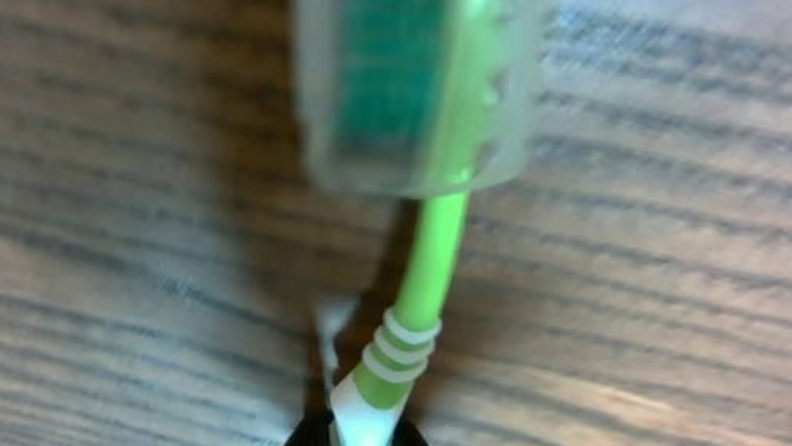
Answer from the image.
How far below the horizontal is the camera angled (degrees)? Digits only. 66
